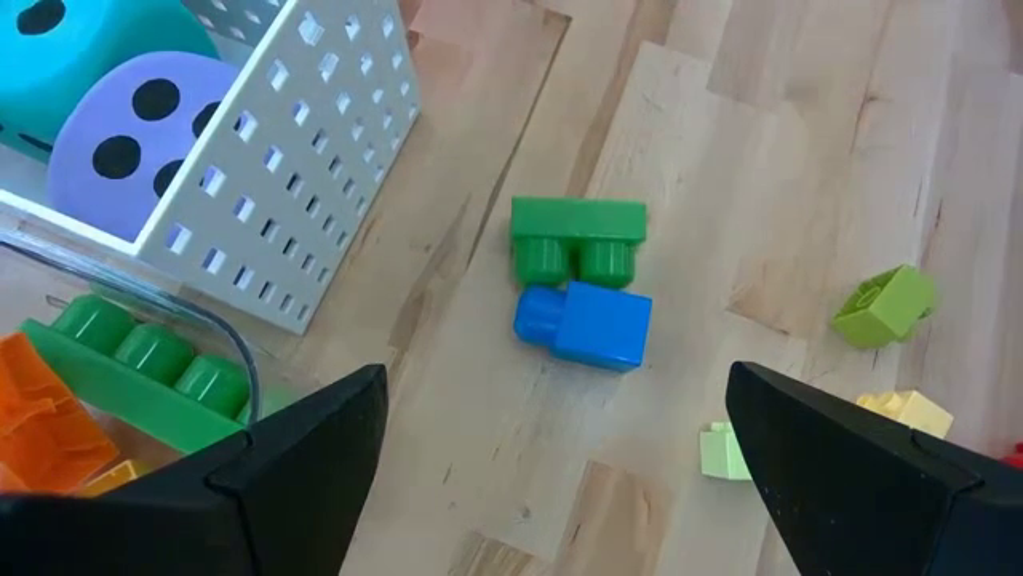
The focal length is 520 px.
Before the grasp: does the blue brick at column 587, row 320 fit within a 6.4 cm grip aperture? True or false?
True.
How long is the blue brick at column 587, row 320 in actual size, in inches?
It measures roughly 2.3 in.
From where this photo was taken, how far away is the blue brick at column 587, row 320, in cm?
I'd estimate 23.0 cm.
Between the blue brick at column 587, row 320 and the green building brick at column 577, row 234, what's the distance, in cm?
The distance is about 4.1 cm.
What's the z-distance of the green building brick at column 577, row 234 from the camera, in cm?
I'd say 23.9 cm.
